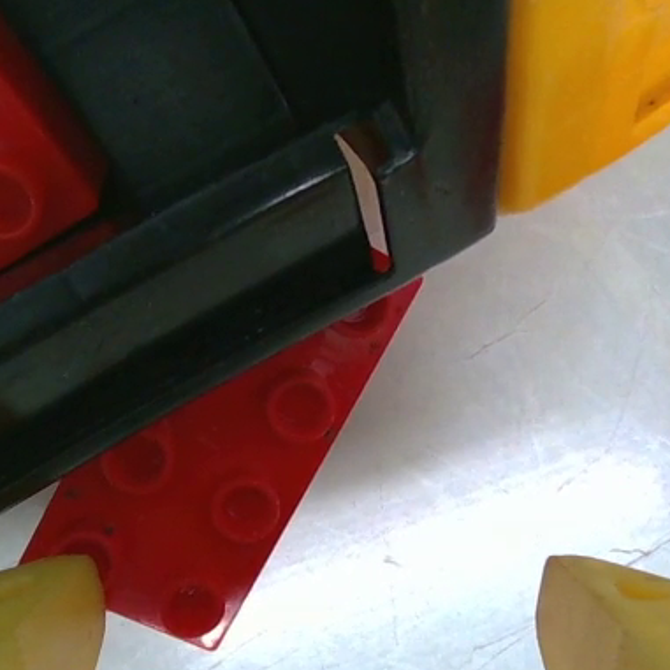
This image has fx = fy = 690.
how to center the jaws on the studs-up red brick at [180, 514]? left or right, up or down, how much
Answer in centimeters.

Move 1.9cm left and 0.8cm up.

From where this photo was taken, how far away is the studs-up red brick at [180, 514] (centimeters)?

Around 9.6cm.

